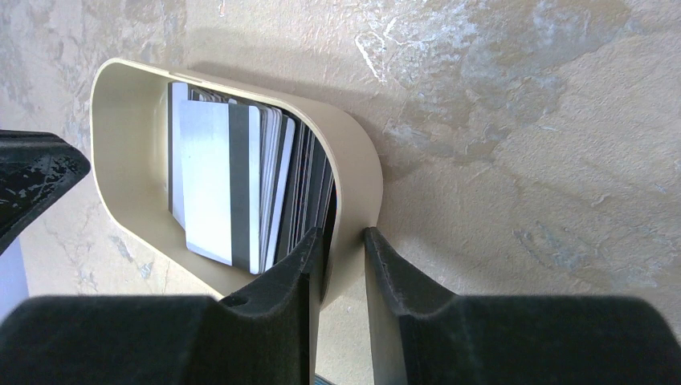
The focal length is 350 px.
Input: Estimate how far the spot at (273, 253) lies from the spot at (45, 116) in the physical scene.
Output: ~13.9 inches
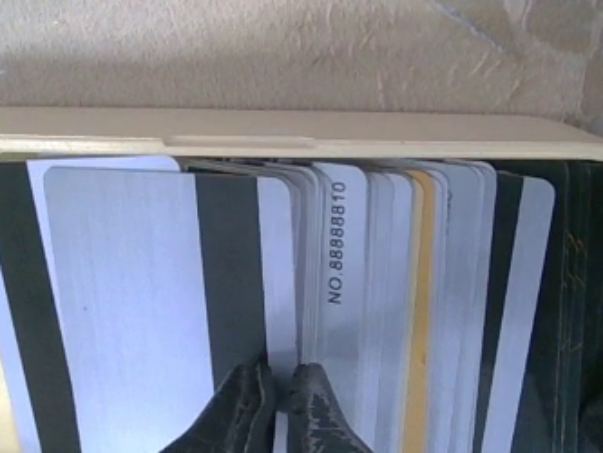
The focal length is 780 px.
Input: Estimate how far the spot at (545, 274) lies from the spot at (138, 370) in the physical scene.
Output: ~3.3 inches
